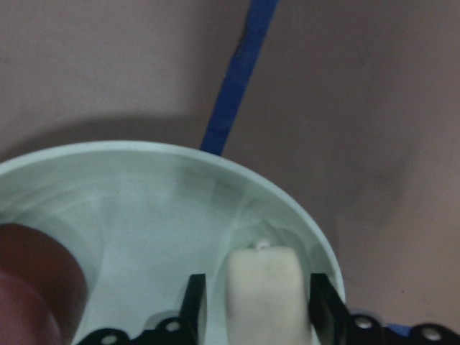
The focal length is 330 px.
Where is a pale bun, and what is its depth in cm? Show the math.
Pixel: (265, 280)
Edges: (226, 294), (305, 294)
Apparent size = 305 - 226 = 79 px
Actual size ≈ 3.4 cm
Depth = focal length * actual size / apparent size = 330 * 3.4 / 79 = 14.2 cm
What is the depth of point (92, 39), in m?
0.12
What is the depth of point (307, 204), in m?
0.17
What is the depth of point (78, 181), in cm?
13.3
